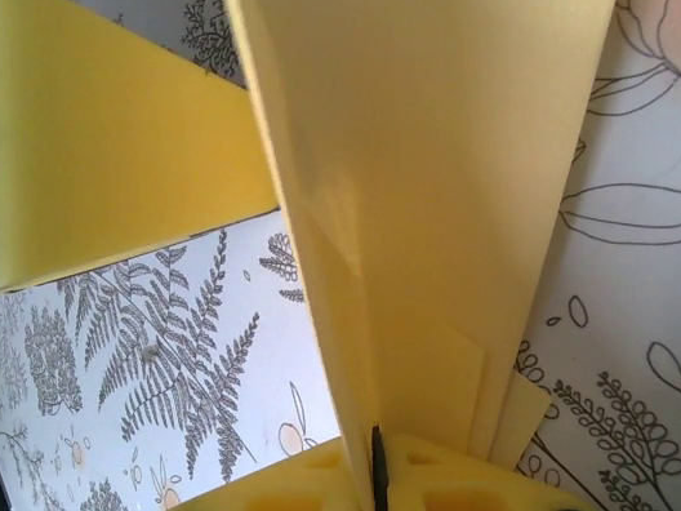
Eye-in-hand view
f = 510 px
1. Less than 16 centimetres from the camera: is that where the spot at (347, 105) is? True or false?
true
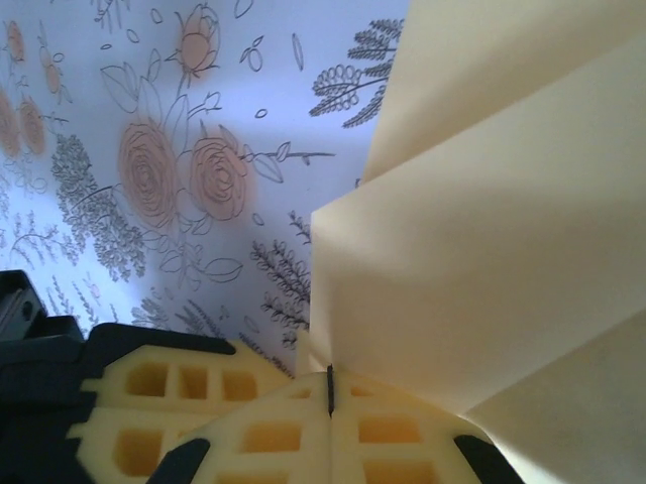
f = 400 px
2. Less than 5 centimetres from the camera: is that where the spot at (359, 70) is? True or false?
false
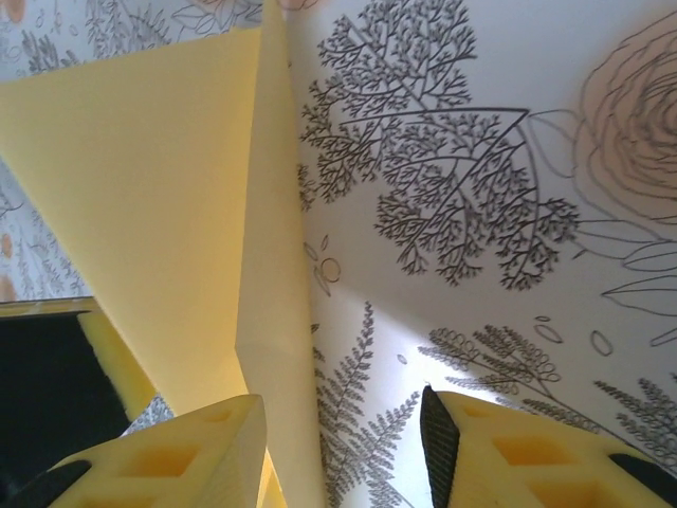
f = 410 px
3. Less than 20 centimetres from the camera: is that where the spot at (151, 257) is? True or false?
true
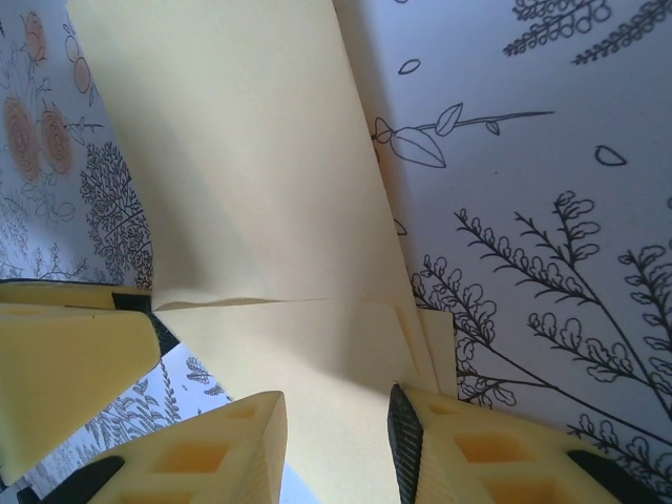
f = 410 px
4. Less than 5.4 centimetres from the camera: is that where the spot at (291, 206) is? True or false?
false
